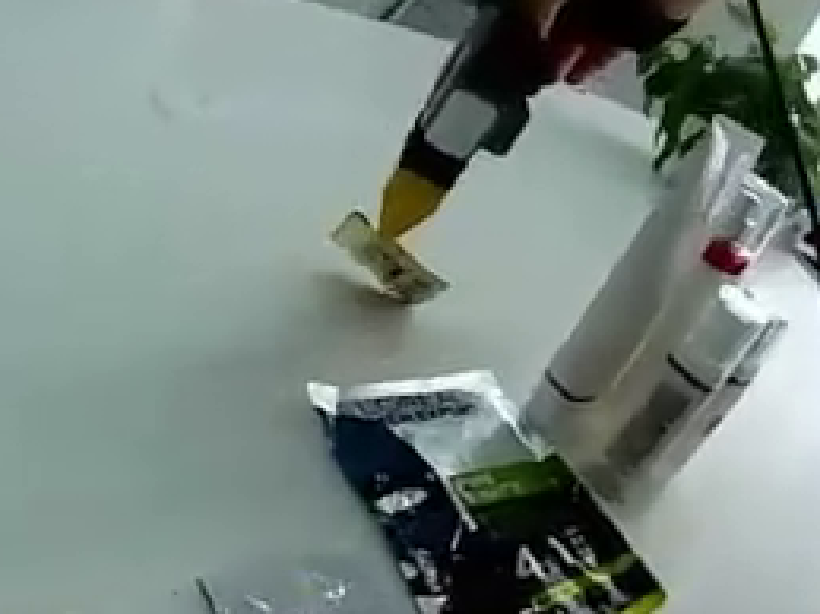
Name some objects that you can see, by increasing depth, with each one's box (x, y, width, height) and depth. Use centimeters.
white tube: [522, 117, 241, 342]; 29.3 cm
white bottle: [589, 282, 193, 218]; 31.0 cm
white tube: [627, 307, 158, 193]; 33.8 cm

